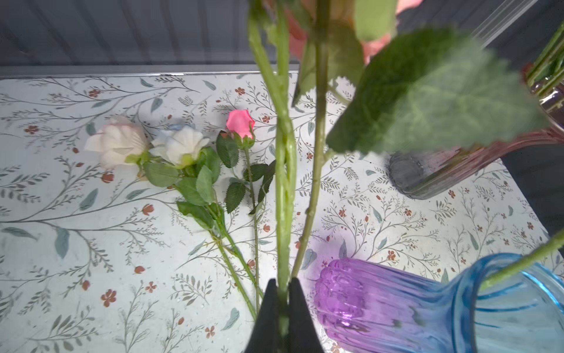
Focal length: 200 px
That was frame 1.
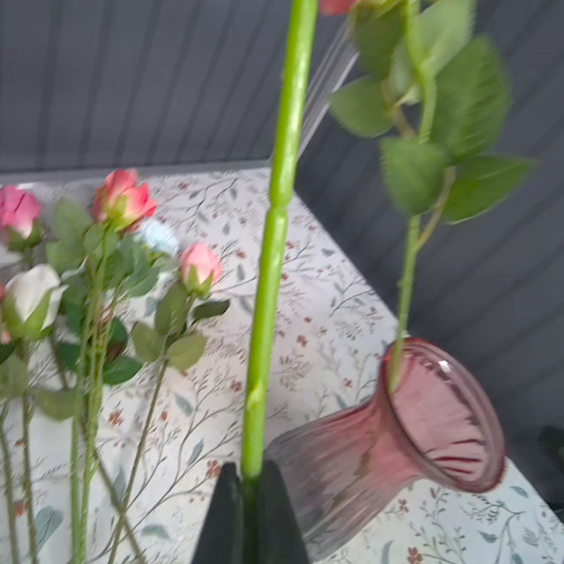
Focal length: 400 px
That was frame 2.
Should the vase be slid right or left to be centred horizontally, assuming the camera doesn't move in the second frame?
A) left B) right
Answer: A
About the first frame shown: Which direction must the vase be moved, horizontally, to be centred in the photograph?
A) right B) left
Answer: B
